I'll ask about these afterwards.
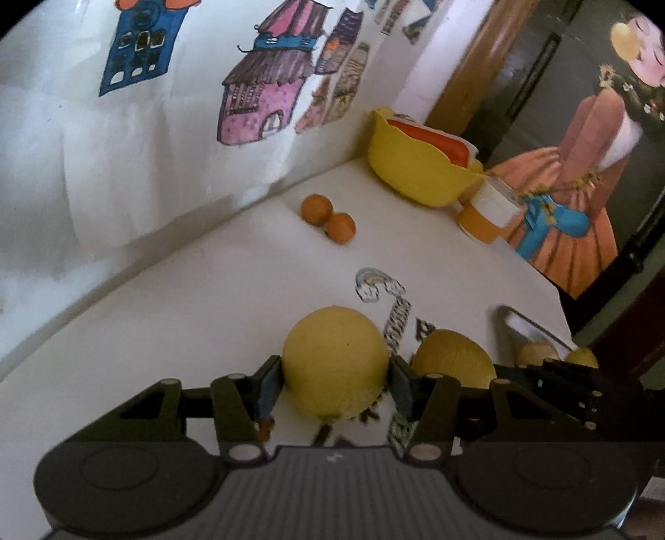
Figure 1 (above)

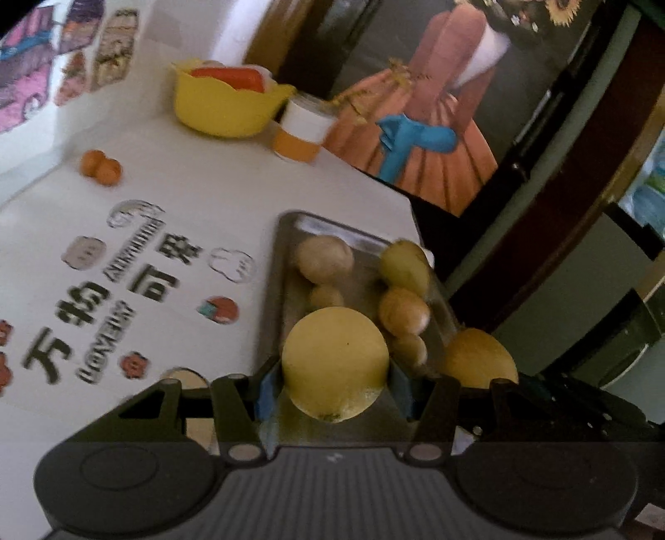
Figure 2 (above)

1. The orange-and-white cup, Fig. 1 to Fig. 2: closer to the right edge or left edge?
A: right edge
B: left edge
B
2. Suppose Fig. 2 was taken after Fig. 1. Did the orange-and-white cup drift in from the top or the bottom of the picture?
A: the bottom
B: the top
A
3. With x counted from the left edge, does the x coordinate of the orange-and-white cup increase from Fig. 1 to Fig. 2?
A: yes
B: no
B
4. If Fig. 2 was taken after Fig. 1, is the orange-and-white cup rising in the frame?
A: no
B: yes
B
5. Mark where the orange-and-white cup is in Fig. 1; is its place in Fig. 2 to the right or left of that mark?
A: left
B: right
A
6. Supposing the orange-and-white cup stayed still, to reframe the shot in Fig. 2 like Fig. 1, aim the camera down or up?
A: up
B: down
A
